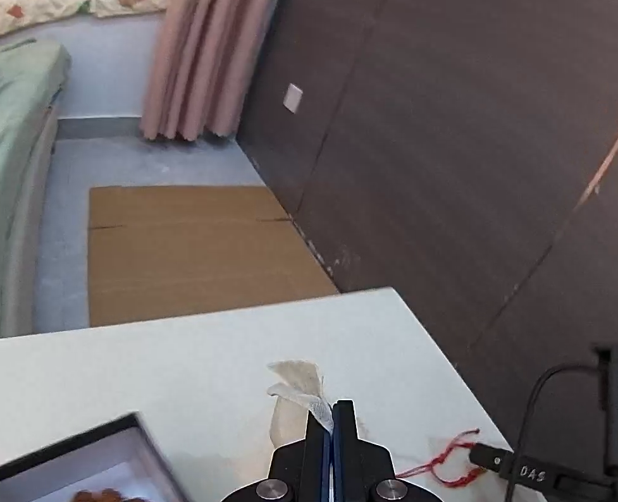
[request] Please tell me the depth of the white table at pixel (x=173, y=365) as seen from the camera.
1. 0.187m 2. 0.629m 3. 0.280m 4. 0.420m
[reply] 3
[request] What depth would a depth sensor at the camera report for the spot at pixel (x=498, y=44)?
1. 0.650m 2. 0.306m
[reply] 1
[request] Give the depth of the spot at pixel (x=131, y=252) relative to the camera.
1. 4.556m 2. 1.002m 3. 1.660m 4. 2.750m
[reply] 2
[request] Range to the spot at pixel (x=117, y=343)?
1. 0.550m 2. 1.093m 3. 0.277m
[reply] 3
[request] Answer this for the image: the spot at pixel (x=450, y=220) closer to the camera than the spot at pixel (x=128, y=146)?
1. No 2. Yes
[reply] 2
